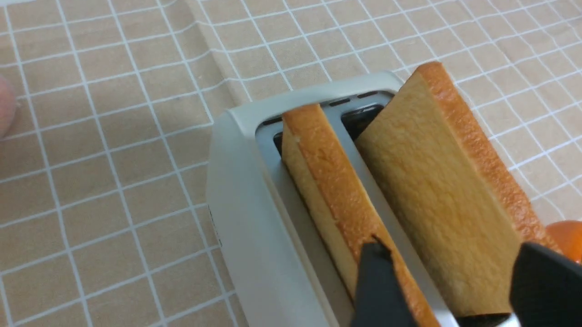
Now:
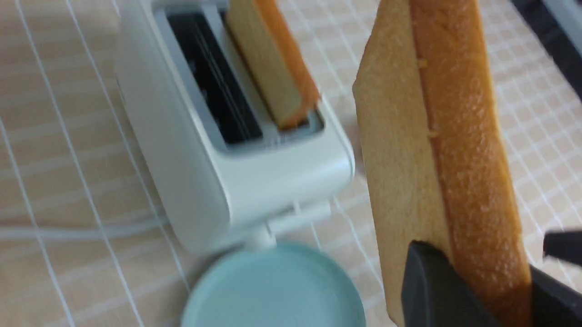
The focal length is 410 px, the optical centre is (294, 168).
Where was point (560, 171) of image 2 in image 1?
out of view
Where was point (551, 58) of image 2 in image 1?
out of view
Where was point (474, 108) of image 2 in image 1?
moved
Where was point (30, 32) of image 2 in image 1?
[110, 150]
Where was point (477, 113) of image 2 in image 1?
moved
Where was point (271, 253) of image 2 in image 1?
out of view
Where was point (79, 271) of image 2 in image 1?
out of view
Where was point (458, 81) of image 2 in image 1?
moved
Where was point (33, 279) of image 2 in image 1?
out of view
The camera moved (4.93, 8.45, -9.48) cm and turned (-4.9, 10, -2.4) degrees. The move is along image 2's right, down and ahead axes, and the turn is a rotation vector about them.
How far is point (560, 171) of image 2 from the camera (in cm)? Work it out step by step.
In image 1: out of view, so can't triangulate
Estimated depth: about 66.2 cm
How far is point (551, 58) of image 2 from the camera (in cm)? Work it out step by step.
In image 1: out of view, so can't triangulate
Estimated depth: about 79.1 cm
